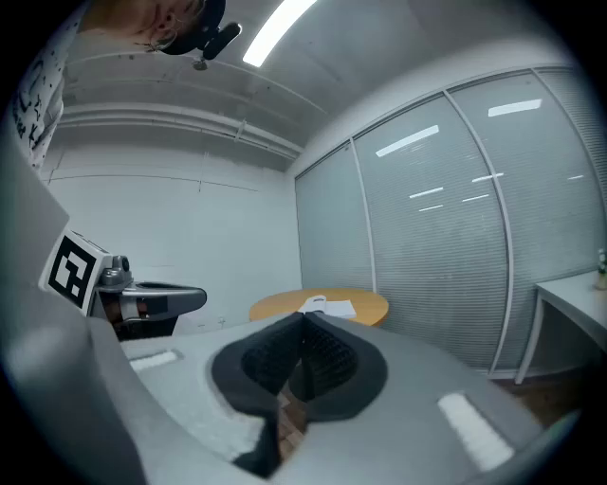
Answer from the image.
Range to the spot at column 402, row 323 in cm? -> 100.9
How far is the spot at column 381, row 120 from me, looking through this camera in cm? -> 116.2
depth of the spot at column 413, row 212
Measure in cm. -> 101.2
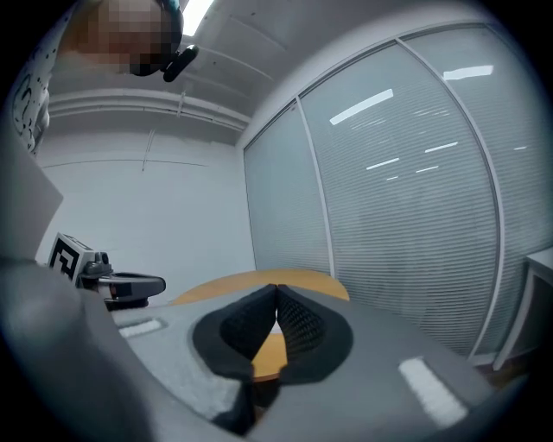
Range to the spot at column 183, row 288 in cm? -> 125.0
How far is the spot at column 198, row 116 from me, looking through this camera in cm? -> 138.8
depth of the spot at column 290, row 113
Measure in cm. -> 118.2
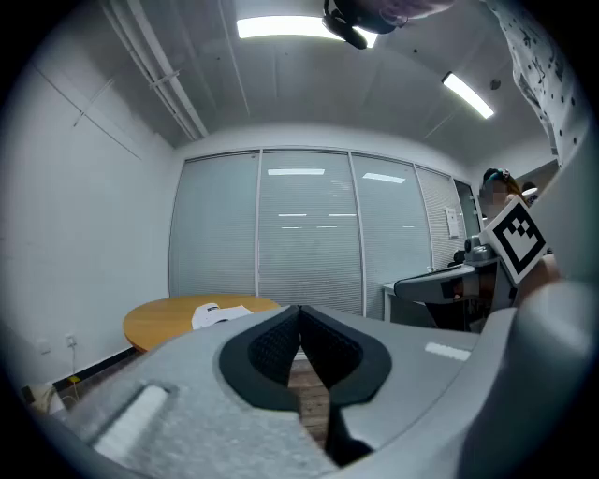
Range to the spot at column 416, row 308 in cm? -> 113.4
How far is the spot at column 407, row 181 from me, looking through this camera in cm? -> 170.7
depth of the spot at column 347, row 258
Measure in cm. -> 145.3
